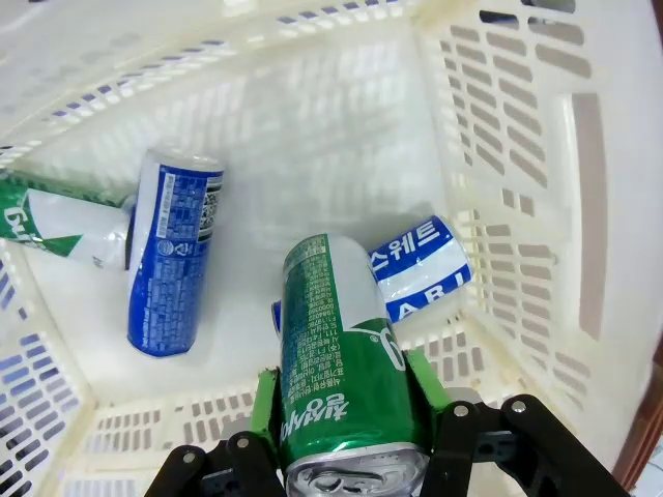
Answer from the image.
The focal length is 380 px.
Tell me the distance between the camera and the green can at (334, 383). I need it in mm.
116 mm

Could you estimate how far pixel (222, 217) is from the camera in mm?
249 mm

pixel (154, 234) vs pixel (46, 303), which is further away
Pixel (46, 303)

Say how far pixel (258, 98) is from the green can at (334, 383). I need it in mm.
186 mm

Of pixel (199, 227) and pixel (261, 441), is the latter farther from the camera? (yes/no)
No

From the camera, how far is pixel (383, 36) in mm?
219 mm

